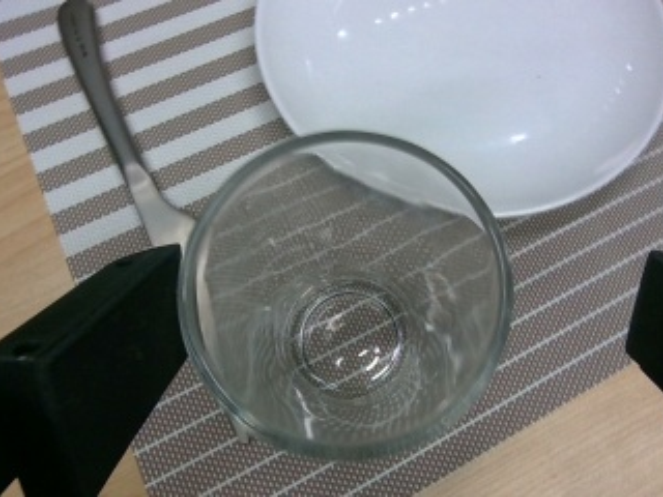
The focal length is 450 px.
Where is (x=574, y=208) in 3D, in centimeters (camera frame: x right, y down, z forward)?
(11.3, -1.9, 20.0)

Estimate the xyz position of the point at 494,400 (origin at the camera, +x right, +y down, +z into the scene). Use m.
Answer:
(0.067, 0.062, 0.178)

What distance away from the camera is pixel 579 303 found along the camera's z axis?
0.615ft

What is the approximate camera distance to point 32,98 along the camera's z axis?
227 millimetres

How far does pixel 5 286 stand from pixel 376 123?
0.579 feet

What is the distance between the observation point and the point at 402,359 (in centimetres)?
18.1

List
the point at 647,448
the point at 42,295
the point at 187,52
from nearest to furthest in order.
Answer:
the point at 647,448
the point at 42,295
the point at 187,52

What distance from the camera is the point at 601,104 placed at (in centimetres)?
20.5

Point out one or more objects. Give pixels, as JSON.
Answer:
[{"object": "glass", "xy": [342, 301]}]

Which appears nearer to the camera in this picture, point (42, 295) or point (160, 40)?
point (42, 295)

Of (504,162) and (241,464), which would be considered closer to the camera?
(241,464)

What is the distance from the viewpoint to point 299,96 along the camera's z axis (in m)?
0.208

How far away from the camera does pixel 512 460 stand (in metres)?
0.172

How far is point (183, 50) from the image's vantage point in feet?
0.760

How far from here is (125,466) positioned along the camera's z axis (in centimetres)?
17.9

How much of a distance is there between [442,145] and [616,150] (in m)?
0.078

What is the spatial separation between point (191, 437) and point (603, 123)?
226 millimetres
